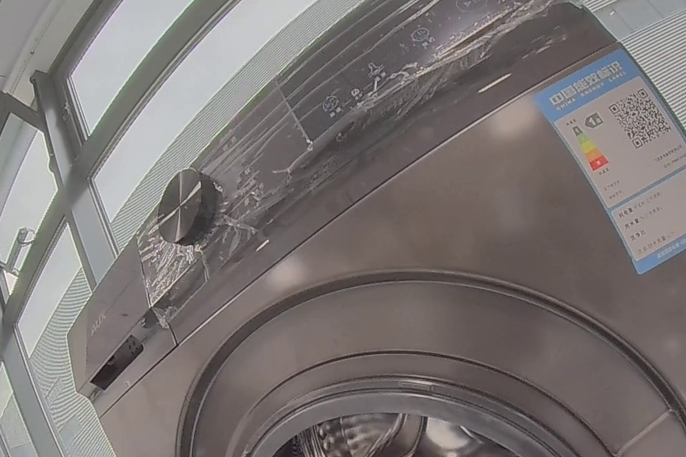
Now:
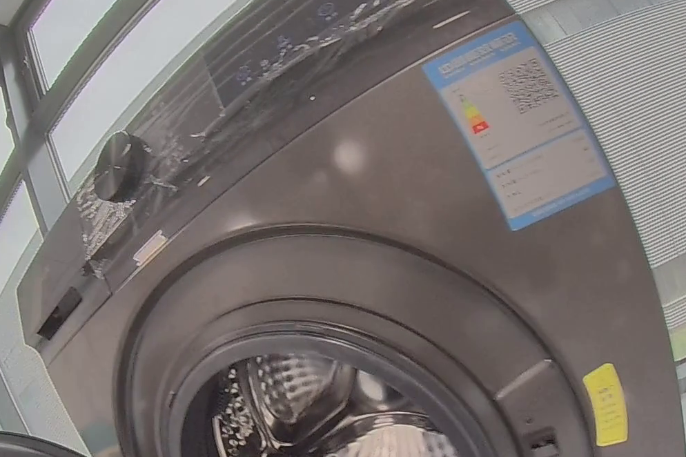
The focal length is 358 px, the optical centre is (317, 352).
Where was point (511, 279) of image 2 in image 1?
[636, 326]
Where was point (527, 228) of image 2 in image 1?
[652, 271]
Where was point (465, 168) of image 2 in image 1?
[586, 206]
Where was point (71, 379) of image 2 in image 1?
[128, 433]
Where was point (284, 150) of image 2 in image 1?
[383, 188]
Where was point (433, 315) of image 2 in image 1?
[553, 368]
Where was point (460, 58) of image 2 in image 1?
[570, 88]
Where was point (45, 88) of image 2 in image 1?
[87, 134]
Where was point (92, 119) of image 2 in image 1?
[134, 165]
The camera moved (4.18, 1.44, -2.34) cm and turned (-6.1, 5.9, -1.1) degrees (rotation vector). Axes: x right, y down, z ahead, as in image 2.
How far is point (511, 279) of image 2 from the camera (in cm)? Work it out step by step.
In image 1: (636, 326)
Lens distortion: too large to triangulate
Estimated depth ≈ 18.9 cm
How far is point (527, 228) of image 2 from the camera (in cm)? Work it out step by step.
In image 1: (652, 271)
Lens distortion: too large to triangulate
Estimated depth ≈ 17.6 cm
